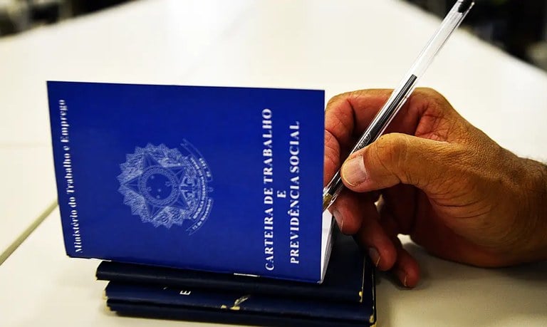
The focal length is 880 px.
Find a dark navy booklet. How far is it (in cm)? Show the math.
Location: (193, 176)
Edge pixels: (54, 152), (321, 199)
Span in the image = √((321 − 54)² + (199 − 152)²) = 271 px
True span ≈ 13.2 cm
Distance = focal length × true span / span in the image = 880 × 13.2 / 271 = 42.9 cm
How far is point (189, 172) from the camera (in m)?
0.429
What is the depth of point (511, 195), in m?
0.464
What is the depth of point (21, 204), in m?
0.595
